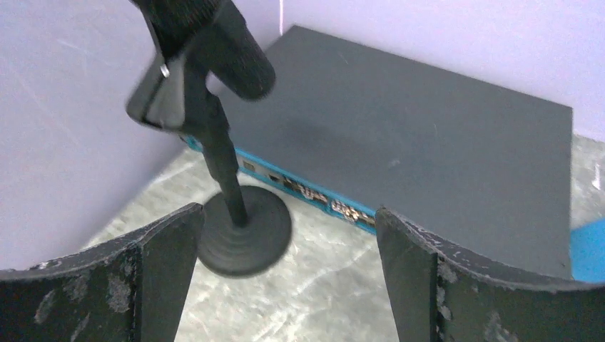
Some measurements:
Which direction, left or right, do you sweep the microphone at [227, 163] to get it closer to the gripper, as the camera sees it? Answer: right
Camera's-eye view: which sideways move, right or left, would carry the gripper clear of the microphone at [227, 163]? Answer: right
